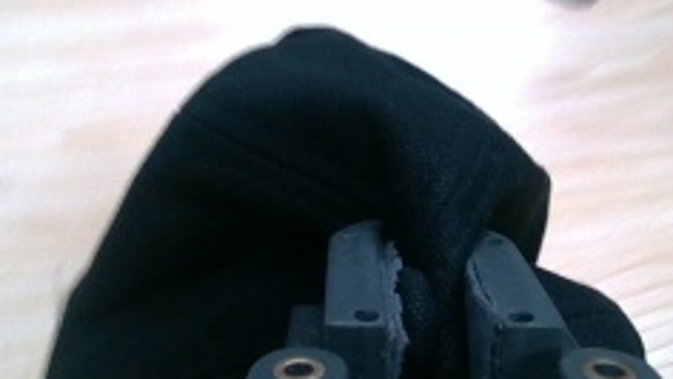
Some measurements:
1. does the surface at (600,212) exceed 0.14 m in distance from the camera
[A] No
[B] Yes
B
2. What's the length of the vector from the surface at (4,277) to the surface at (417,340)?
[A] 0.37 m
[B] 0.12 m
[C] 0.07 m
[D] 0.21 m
D
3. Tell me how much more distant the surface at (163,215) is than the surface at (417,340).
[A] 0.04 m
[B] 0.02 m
A
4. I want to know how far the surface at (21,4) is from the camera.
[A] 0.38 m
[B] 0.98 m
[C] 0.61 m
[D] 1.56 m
A
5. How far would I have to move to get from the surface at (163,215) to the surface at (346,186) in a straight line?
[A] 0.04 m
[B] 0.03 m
A
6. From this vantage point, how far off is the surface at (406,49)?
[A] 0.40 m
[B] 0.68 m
A
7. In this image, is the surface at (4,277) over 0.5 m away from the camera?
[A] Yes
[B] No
B
